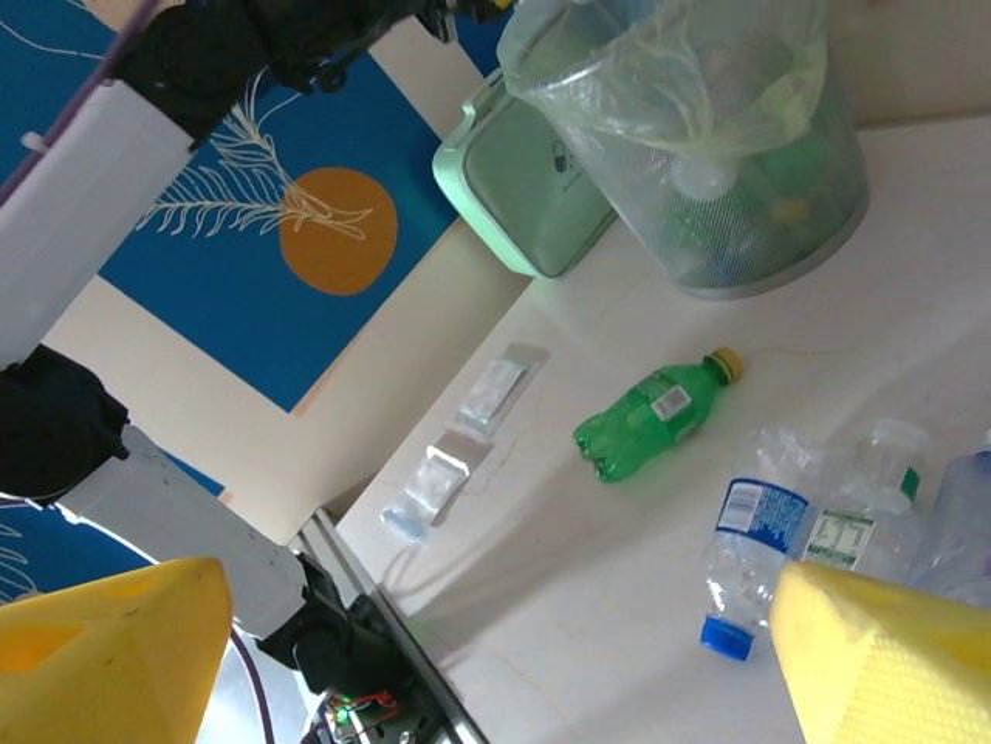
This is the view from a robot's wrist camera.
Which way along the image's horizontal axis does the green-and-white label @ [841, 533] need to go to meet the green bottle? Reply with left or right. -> left
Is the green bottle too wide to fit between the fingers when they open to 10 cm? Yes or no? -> no
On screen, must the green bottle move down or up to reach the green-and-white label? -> down
